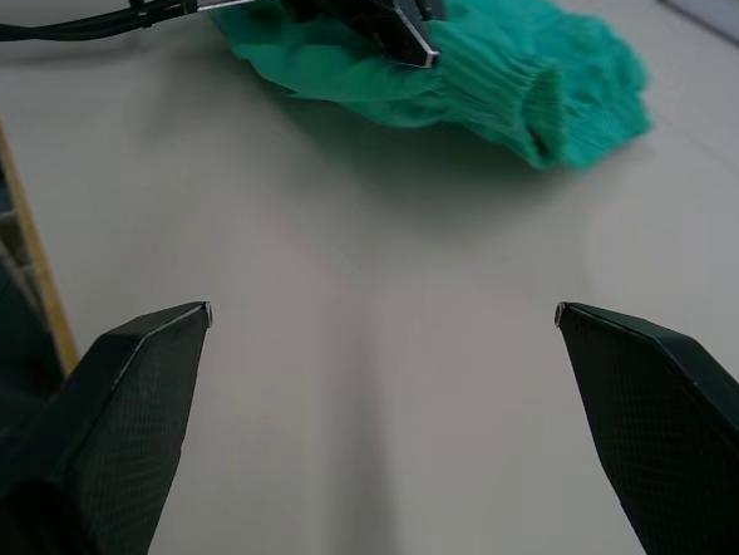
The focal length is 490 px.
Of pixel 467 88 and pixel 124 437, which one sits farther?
pixel 467 88

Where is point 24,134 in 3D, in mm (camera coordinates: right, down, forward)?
(-154, -64, 214)

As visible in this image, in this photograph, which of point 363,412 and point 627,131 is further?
point 627,131

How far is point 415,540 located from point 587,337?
0.285ft

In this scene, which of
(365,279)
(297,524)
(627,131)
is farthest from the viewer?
(627,131)

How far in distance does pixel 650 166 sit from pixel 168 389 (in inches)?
11.35

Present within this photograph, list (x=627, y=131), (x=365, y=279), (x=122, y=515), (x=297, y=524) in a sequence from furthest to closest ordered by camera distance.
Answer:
(x=627, y=131)
(x=365, y=279)
(x=297, y=524)
(x=122, y=515)

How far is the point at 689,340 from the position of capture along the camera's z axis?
0.239ft

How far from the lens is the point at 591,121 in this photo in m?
0.255

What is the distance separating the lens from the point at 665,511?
0.069m

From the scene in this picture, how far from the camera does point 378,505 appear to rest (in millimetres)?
148

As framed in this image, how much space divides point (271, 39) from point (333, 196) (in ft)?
0.263

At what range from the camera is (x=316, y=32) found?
0.209m

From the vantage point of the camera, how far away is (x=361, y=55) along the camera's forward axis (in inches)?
7.52

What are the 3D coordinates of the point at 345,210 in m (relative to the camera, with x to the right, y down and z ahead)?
(-0.010, -0.029, 0.216)

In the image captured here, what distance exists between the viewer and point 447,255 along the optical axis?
209 mm

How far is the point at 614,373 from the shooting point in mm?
82

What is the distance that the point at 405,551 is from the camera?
141 millimetres

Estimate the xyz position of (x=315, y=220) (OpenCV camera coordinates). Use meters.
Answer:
(-0.023, -0.024, 0.211)

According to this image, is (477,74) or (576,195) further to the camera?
(576,195)

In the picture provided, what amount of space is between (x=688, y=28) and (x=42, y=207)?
532mm

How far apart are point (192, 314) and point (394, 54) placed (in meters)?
0.133
